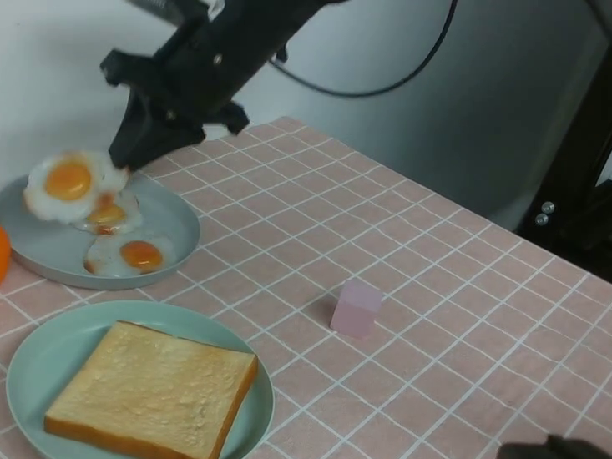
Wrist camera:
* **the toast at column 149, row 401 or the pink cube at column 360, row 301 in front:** toast
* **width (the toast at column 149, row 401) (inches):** 4.6
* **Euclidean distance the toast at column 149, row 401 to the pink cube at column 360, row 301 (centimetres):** 24.3
